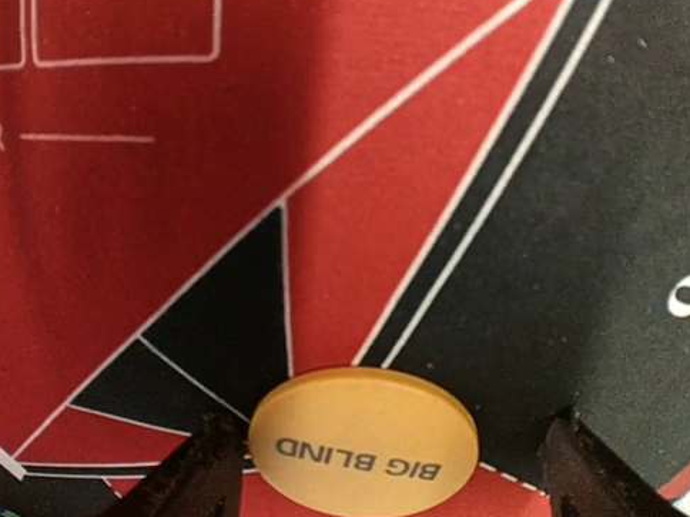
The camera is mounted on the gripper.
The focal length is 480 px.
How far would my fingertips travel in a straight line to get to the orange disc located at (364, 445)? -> 9 mm.
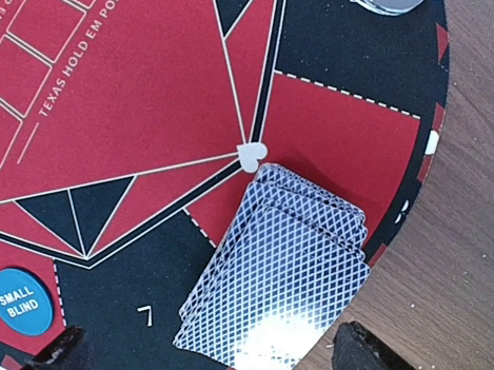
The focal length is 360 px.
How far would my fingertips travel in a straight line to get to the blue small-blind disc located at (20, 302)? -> 166 mm.
